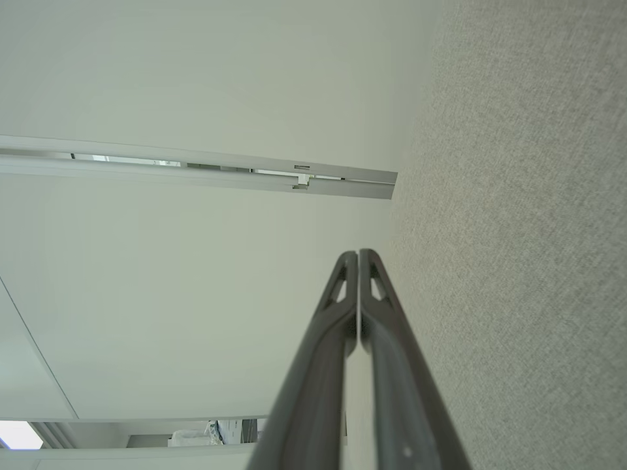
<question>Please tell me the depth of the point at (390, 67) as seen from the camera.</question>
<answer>61.1 cm</answer>
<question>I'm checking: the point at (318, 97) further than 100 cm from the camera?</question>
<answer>nope</answer>
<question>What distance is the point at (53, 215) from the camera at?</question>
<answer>75.1 cm</answer>
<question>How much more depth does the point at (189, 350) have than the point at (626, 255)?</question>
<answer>88.3 cm</answer>
